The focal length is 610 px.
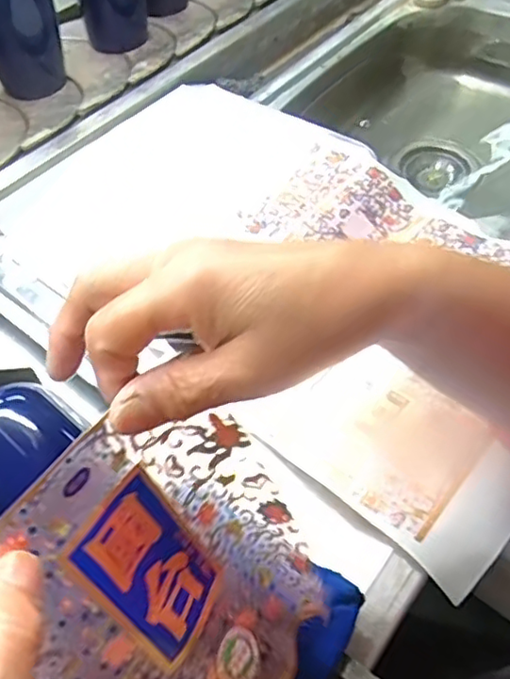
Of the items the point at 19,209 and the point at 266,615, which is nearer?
the point at 266,615

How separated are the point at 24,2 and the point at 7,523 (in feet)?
1.934

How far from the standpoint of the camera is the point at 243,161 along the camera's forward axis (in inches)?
23.84

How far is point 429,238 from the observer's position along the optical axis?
53.7 centimetres

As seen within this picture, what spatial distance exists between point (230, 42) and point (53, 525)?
2.063 ft

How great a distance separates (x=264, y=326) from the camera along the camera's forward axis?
215 millimetres

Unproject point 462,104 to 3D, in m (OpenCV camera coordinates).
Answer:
(0.280, -0.319, 0.829)

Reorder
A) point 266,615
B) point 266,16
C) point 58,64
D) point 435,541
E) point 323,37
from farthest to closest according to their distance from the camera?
point 323,37 → point 266,16 → point 58,64 → point 435,541 → point 266,615

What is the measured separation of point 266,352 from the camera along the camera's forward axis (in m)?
0.218

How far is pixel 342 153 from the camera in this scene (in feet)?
1.919

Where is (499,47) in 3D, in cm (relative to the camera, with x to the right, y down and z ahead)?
(33.4, -40.1, 83.8)

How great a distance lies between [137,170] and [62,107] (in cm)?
14.0

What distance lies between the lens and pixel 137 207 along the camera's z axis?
568mm

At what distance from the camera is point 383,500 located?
0.391 metres

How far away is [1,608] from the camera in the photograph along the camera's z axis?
183mm

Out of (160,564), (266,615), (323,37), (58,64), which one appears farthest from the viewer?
(323,37)

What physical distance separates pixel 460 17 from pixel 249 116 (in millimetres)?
405

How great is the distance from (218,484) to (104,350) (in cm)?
8.2

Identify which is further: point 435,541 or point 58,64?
point 58,64

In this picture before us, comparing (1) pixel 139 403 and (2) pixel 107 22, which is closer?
(1) pixel 139 403

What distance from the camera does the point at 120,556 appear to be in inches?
9.22

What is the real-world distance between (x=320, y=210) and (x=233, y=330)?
33.8cm

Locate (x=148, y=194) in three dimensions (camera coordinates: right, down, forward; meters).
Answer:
(-0.102, -0.139, 0.576)
